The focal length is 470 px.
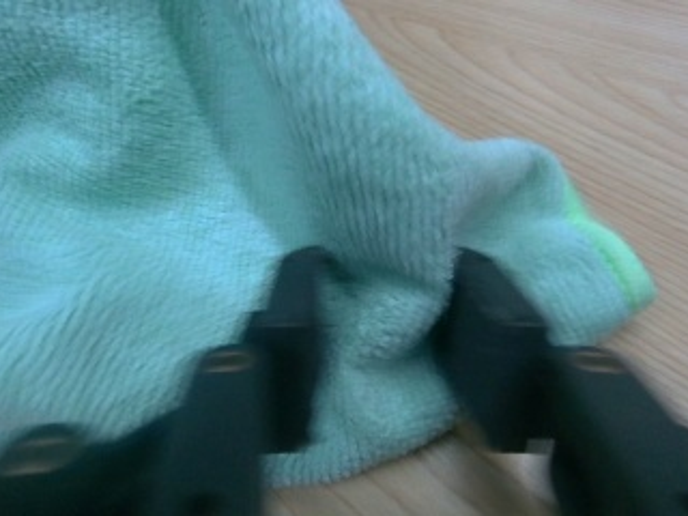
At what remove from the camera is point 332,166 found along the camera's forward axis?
0.089 meters

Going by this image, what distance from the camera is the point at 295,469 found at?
85mm

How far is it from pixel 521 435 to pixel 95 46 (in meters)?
0.133

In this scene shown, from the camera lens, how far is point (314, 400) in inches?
3.04

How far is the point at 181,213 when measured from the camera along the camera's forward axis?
0.125m

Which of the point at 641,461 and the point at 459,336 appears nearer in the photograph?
the point at 641,461

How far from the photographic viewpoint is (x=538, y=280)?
0.300 feet

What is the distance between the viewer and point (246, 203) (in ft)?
0.399

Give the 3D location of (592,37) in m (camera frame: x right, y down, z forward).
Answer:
(0.087, -0.078, 0.163)

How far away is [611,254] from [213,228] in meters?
0.090

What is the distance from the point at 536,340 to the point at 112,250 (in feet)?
0.317

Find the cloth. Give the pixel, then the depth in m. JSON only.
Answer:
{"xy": [104, 216], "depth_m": 0.126}

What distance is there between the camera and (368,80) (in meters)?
0.087

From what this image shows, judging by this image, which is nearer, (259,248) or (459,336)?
(459,336)

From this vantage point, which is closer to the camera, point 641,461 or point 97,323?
point 641,461

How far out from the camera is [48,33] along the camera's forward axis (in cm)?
12.0

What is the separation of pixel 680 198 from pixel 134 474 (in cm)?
13.9

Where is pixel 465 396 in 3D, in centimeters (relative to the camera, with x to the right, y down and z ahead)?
(2.1, 2.4, 8.2)
